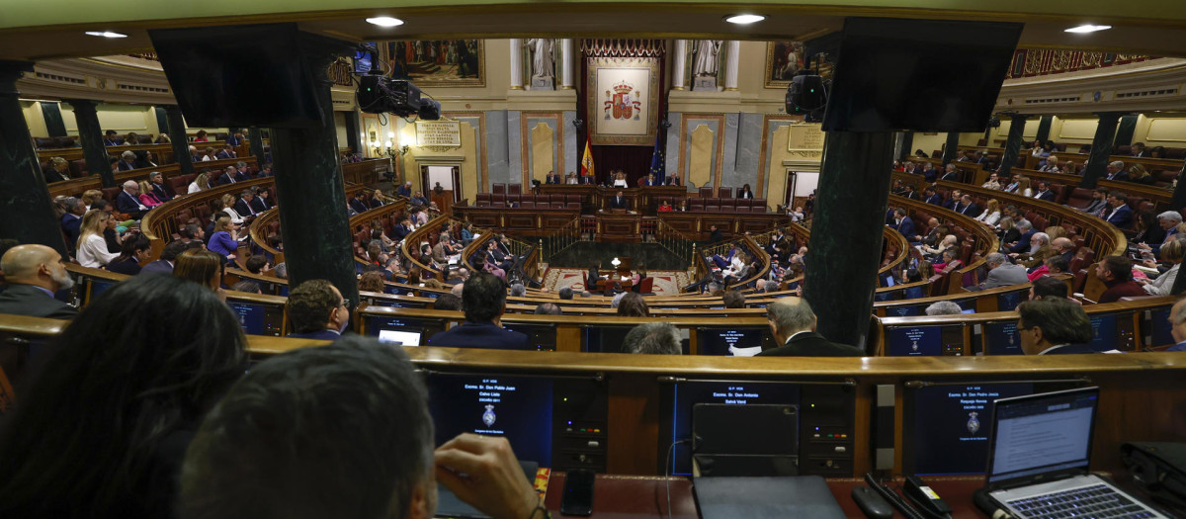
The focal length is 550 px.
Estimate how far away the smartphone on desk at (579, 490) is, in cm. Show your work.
Edge pixels: (577, 468), (577, 517)
Actual size: about 14.1 cm
Apparent size = 517 - 468 = 49 px
Depth = focal length * actual size / apparent size = 550 * 14.1 / 49 = 158.3 cm
